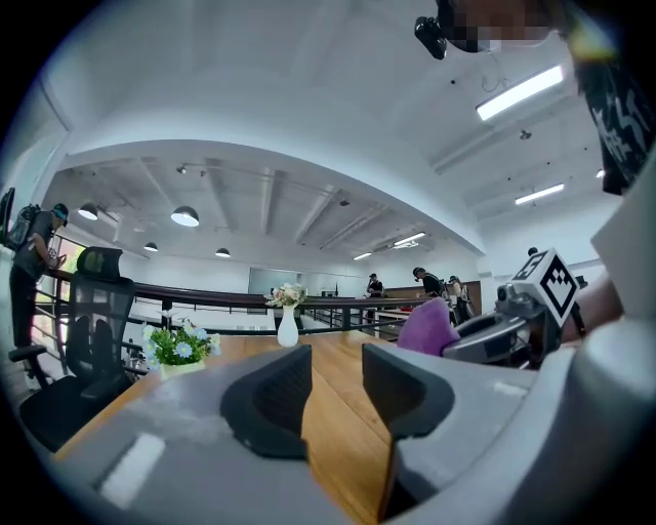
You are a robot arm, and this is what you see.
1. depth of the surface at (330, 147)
I'd say 1385 mm.
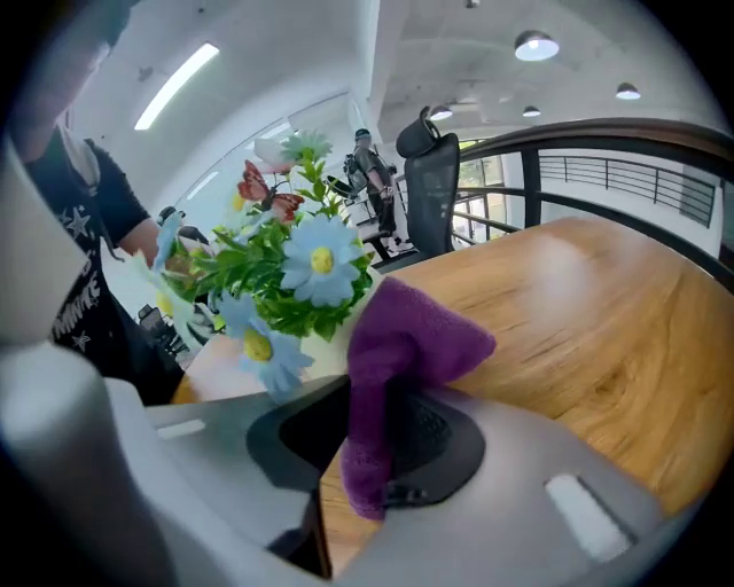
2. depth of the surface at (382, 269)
I'd say 599 mm.
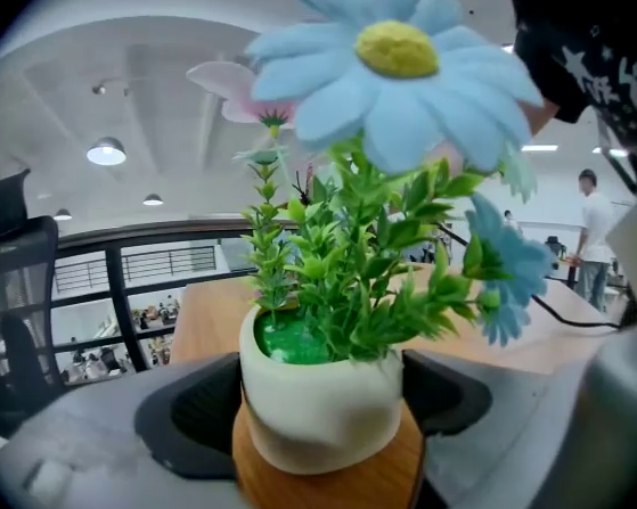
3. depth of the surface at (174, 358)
I'd say 148 mm.
